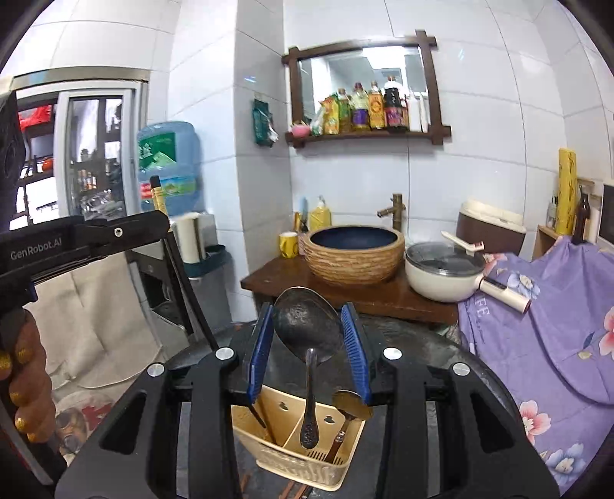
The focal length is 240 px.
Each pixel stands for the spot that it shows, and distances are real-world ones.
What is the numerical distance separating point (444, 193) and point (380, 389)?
1054 millimetres

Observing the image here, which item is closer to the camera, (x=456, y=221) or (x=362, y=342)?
(x=362, y=342)

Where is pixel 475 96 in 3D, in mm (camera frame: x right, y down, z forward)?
(739, -666, 676)

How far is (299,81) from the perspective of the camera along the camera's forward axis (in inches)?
38.58

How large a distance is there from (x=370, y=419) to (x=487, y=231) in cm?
71.0

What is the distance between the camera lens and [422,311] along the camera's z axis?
61.8 centimetres

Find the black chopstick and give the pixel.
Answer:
[188, 286]

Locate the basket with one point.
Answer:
(299, 461)

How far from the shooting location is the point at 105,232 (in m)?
0.082

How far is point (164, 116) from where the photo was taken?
930 millimetres

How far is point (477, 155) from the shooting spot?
0.772m

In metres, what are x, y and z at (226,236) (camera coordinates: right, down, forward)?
(-0.338, -0.049, 0.958)

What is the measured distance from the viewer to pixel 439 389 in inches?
2.27

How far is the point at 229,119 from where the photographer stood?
2.567 feet

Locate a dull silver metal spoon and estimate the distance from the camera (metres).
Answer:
(307, 326), 0.110 metres

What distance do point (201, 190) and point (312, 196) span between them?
1.777 ft

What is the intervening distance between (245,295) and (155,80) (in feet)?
4.001

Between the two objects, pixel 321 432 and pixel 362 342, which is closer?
pixel 362 342

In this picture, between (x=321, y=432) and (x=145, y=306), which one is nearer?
(x=321, y=432)

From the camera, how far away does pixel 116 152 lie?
78.6cm

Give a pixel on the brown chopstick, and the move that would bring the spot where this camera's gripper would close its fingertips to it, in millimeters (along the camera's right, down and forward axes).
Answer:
[265,417], offset (-57, 190, 125)
